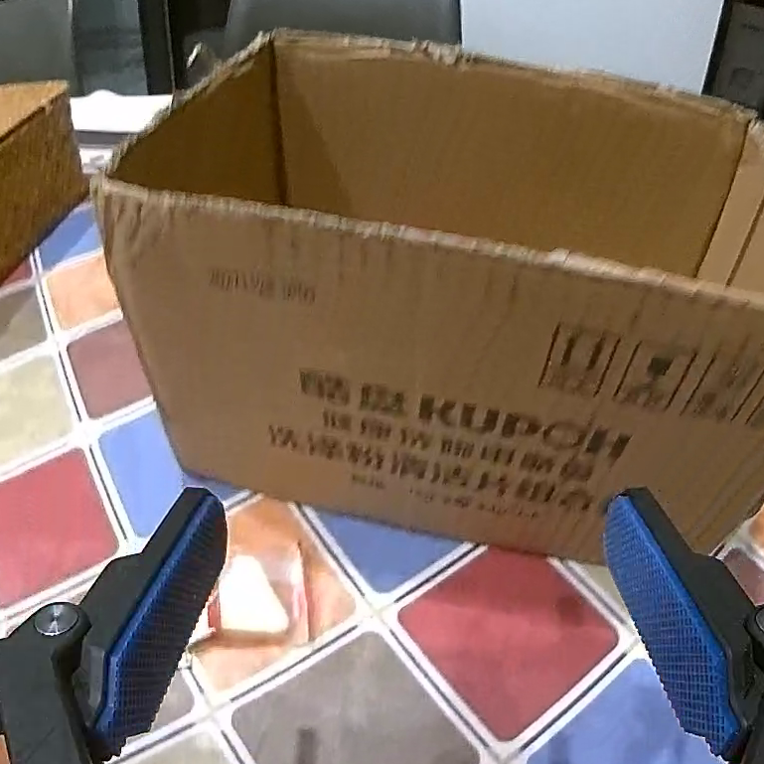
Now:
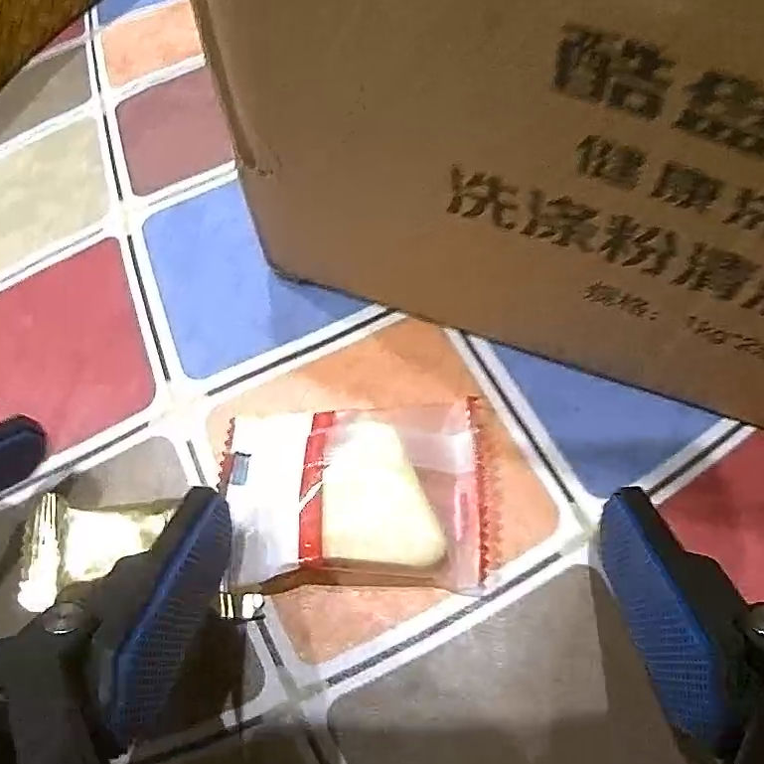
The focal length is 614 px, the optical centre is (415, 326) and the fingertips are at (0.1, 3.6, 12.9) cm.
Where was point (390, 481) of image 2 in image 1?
[256, 588]
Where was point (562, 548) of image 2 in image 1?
[358, 622]
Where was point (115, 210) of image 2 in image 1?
[77, 428]
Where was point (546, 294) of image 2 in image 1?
[334, 482]
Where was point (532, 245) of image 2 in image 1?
[316, 459]
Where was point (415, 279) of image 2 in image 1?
[264, 476]
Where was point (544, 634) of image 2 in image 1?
[352, 669]
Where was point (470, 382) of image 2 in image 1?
[301, 533]
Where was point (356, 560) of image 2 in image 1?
[241, 631]
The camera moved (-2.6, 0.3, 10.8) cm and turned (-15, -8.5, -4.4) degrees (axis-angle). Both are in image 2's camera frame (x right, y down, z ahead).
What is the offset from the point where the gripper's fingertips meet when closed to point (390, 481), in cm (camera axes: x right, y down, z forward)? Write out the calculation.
Match in image 1: (256, 588)
Lens distortion: too large to triangulate
Depth by eye ≈ 12.3 cm
Right of the camera = (x − centre x) × depth ÷ focal length = (390 − 415) × 12.3 ÷ 614 = -0.5 cm
Down from the camera = (y − centre y) × depth ÷ focal length = (481 − 326) × 12.3 ÷ 614 = 3.1 cm
From the fingertips = (right, down, depth) − fingertips = (-0.5, 3.1, 12.3) − (0.1, 3.6, 12.9) = (-0.6, -0.5, -0.6) cm
Would the fingertips close on that exact spot? yes
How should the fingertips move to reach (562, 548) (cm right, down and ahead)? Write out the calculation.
Match in image 1: (358, 622)
Lens distortion: too large to triangulate
Depth by eye ≈ 12.5 cm
Right of the camera ≈ 3.2 cm
Down from the camera ≈ 4.9 cm
From the fingertips = (right, down, depth) − fingertips = (3.2, 4.9, 12.5) − (0.1, 3.6, 12.9) = (3.1, 1.3, -0.4) cm
Would the fingertips close on that exact spot? maybe
